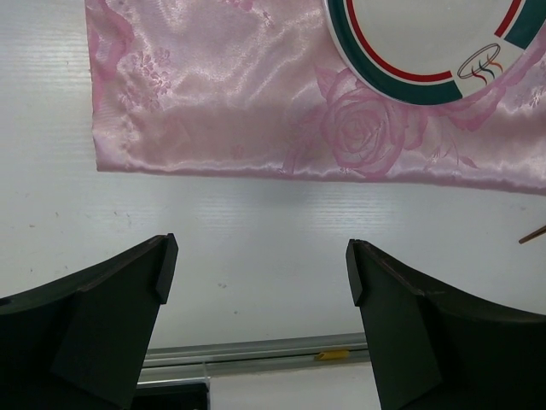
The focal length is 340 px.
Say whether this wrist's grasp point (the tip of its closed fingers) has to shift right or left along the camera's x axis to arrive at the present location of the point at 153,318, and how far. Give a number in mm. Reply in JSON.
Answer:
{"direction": "left", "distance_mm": 41}

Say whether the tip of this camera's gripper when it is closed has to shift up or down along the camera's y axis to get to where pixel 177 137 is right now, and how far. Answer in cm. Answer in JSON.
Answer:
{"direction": "up", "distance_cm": 7.7}

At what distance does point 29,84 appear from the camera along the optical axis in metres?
0.264

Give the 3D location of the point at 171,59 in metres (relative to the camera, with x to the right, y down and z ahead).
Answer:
(-0.081, -0.118, 0.266)

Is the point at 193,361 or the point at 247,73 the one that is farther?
the point at 193,361

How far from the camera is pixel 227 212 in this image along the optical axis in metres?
0.331

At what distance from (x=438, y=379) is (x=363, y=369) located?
16.30 inches

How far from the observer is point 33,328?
2.64 inches

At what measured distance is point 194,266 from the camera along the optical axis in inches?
13.81

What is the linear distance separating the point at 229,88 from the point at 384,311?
0.229 meters

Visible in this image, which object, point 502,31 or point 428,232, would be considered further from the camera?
point 428,232

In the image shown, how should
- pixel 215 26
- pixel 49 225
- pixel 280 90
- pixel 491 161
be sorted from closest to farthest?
pixel 215 26 → pixel 280 90 → pixel 49 225 → pixel 491 161

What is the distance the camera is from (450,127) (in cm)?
31.5

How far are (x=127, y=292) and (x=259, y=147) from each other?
0.686 feet

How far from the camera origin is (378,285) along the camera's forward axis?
4.49 inches

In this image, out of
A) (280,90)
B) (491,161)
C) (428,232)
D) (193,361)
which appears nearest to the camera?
(280,90)

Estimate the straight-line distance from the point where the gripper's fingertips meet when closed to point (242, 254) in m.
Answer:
0.207

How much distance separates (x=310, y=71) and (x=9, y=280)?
350 millimetres

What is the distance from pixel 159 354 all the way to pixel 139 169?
231 mm

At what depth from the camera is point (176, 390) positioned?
40.9 centimetres

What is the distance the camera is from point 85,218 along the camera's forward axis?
314mm

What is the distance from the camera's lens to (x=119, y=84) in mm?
265

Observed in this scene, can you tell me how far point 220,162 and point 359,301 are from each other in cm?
19.7

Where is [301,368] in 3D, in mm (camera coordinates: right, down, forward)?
(36, 204, 425)

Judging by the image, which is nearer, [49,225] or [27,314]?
[27,314]

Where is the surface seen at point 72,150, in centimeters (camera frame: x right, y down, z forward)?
(-17.5, -5.0, 28.9)

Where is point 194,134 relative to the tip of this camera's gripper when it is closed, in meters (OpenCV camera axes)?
(-0.062, -0.080, 0.138)
